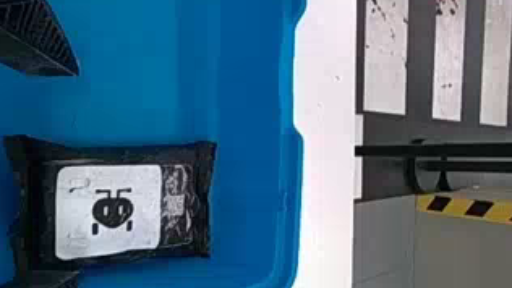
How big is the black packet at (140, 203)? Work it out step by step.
Actual size ≈ 12.3 cm
Edges: (21, 203), (208, 203)
Apparent size = 208 - 21 = 187 px
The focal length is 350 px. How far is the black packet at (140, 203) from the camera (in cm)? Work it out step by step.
Depth = focal length · actual size / apparent size = 350 · 12.3 / 187 = 23.0 cm
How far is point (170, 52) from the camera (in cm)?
26.9
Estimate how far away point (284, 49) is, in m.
0.246
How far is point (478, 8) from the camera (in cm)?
238.5
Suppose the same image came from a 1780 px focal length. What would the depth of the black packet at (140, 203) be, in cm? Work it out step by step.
Depth = focal length · actual size / apparent size = 1780 · 12.3 / 187 = 117.1 cm
